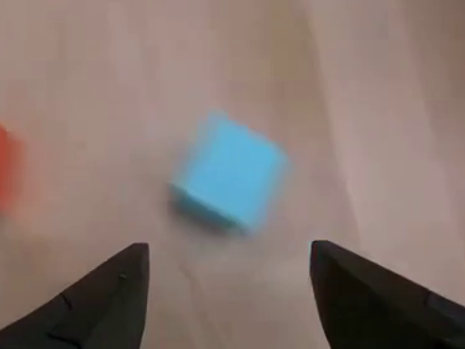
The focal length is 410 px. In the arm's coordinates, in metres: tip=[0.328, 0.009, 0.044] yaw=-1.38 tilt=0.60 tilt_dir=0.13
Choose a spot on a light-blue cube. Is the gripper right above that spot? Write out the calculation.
Light-blue cube: pixel (228, 180)
Going straight down, the gripper lands at: (211, 266)
Error right in the image ≈ 0.003 m
Error up in the image ≈ 0.027 m
Image right, in the arm's axes = (cos(yaw), sin(yaw)) = (cos(-1.38), sin(-1.38)) = (0.190, -0.982)
Image up, in the arm's axes = (-sin(yaw), cos(yaw)) = (0.982, 0.190)
Move = error right × image right + error up × image up = 0.003 × (0.190, -0.982) + 0.027 × (0.982, 0.190) = (0.027, 0.002) m
New position = tip + move = (0.328, 0.009) + (0.027, 0.002) = (0.355, 0.011) m
Distance to move = √(0.027² + 0.002²) = 0.027 m
Lined up (within 0.02 m)? 0.027 ≥ 0.02, so no
